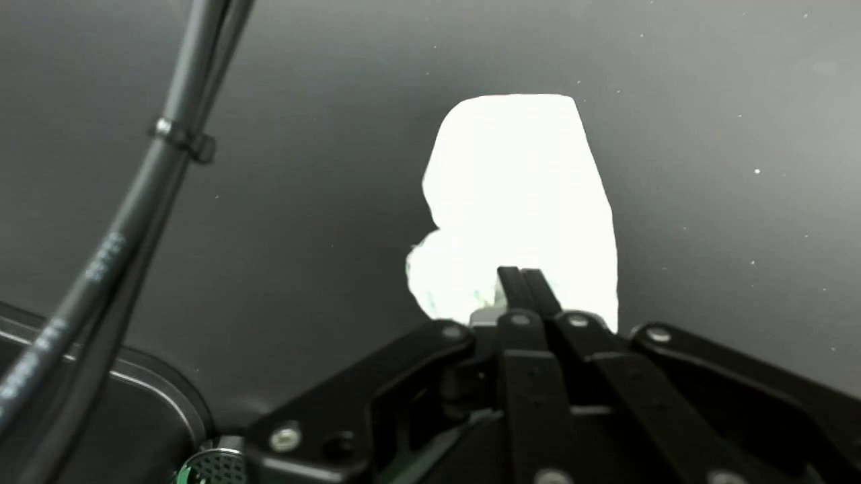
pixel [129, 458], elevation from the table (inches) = 1.8
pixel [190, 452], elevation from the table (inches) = 0.7
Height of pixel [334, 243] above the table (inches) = 0.0
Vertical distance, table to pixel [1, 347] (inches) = 0.6
